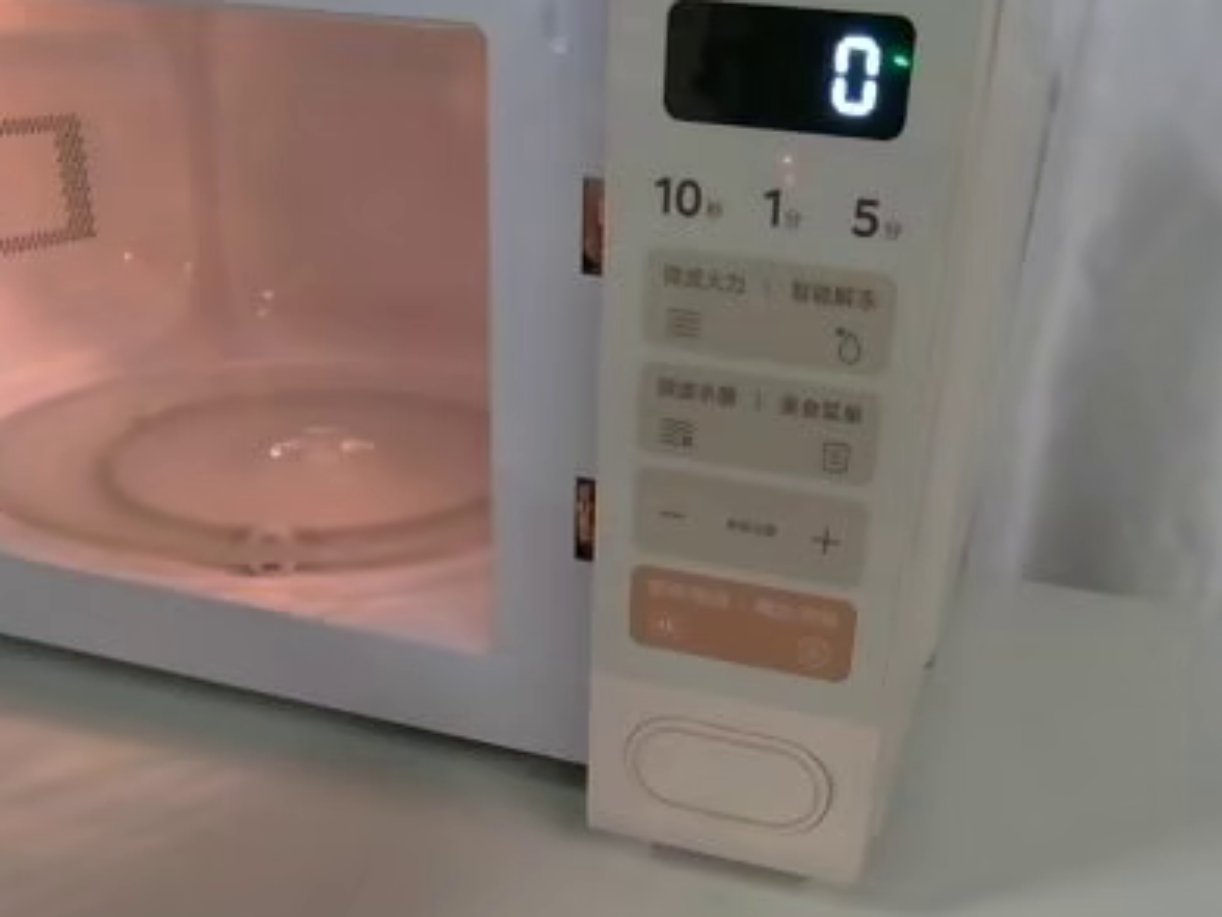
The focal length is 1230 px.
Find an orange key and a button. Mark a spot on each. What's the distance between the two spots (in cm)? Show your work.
Orange key: at (743, 631), depth ≈ 31.5 cm
Button: at (731, 778), depth ≈ 33.6 cm
Offset in the image plane ≈ 4.0 cm
Depth offset = 33.6 − 31.5 = 2.1 cm
Straight-line distance = √(offset in the image plane² + depth offset²) = √(4.0² + 2.1²) = 4.5 cm
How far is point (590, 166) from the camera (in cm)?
27.7
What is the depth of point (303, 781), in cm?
38.7
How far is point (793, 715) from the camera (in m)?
0.322
